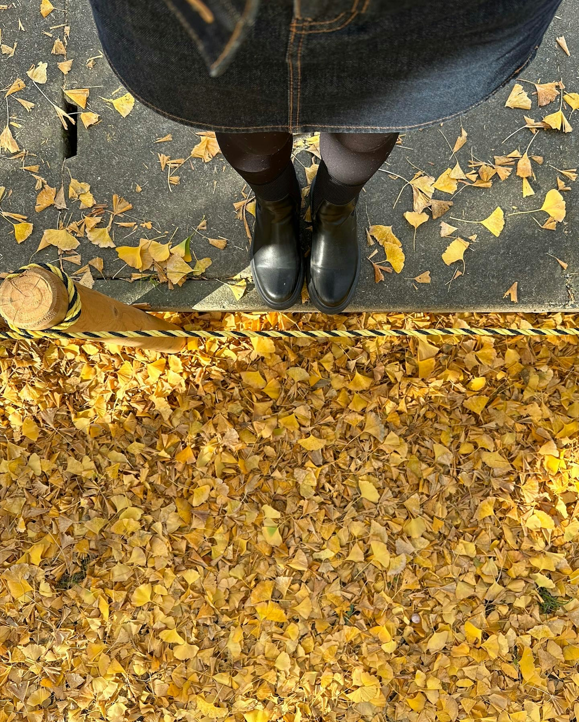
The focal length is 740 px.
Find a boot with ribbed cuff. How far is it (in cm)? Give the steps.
Position in the image: (333, 242)
Endpoints: (323, 162), (332, 312)
Size in the image = √((332 - 323)² + (312 - 162)²) = 150 px
True size ≈ 28.6 cm
Distance from the camera = focal length × true size / size in the image = 740 × 28.6 / 150 = 141.1 cm
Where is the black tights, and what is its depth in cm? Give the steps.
Position in the image: (333, 153)
Endpoints: (224, 154), (388, 154)
Size in the image = 388 - 224 = 164 px
True size ≈ 24.1 cm
Distance from the camera = focal length × true size / size in the image = 740 × 24.1 / 164 = 108.7 cm
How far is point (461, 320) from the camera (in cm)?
152.5
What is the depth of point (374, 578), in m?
1.450
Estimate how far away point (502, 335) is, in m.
1.503
